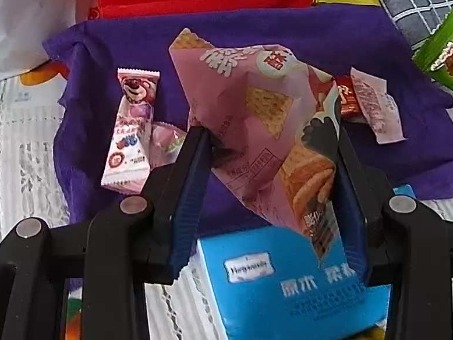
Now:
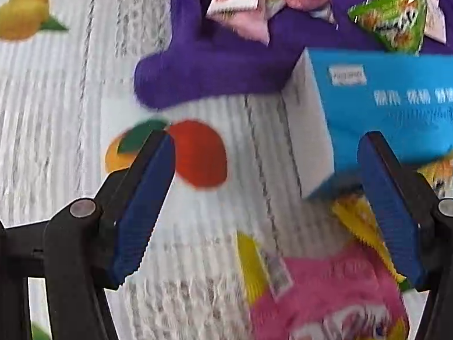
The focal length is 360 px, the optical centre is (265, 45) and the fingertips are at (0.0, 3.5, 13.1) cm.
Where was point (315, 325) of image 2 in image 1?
out of view
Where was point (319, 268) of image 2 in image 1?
out of view
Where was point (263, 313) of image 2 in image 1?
out of view
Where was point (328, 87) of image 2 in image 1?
[225, 286]
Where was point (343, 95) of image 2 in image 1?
[245, 291]
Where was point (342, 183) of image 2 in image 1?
out of view
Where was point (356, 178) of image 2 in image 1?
out of view
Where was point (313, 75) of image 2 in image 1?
[208, 273]
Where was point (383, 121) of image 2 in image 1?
[293, 312]
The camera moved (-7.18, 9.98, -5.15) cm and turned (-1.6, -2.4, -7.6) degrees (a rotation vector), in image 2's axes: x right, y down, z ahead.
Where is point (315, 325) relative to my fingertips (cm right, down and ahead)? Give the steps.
Same point in image 1: out of view, so can't triangulate
Depth by eye: about 12.4 cm
Right of the camera: about 2.2 cm
Down from the camera: about 12.6 cm
Offset = (right, down, depth) - fingertips = (2.2, 12.6, 12.4) - (0.0, 3.5, 13.1) = (2.2, 9.1, -0.7) cm
Is that point where the fingertips would close? no
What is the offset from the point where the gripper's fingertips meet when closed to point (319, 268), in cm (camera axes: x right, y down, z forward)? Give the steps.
Same point in image 1: out of view, so can't triangulate
Depth by eye: about 15.5 cm
Right of the camera: about 2.7 cm
Down from the camera: about 11.2 cm
Offset = (right, down, depth) - fingertips = (2.7, 11.2, 15.5) - (0.0, 3.5, 13.1) = (2.7, 7.7, 2.4) cm
Is that point where the fingertips would close? no
